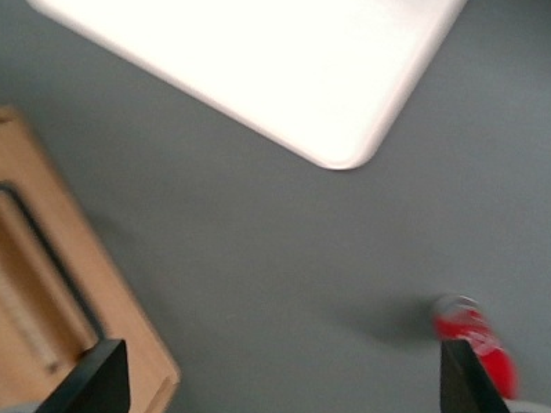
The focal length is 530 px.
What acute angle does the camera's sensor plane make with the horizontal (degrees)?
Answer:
16
